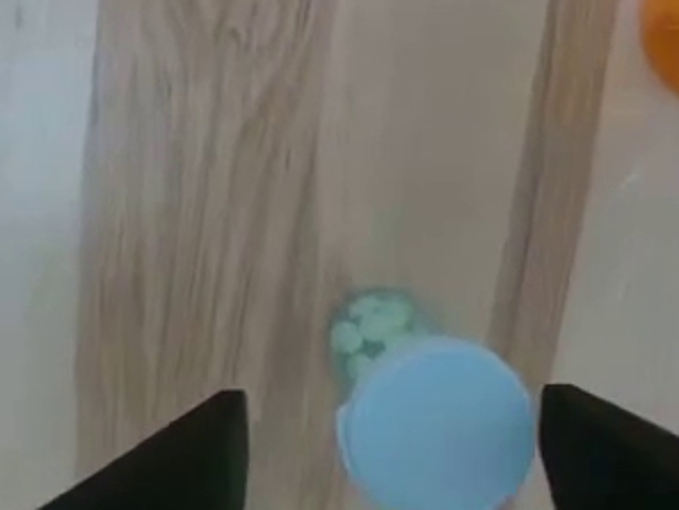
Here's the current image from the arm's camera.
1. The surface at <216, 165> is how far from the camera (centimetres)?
15.0
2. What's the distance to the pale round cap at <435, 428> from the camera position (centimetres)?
9.3
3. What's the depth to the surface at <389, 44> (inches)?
5.9
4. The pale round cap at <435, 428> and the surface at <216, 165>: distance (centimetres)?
7.9
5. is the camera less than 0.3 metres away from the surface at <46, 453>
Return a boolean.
True
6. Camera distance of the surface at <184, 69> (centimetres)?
14.7
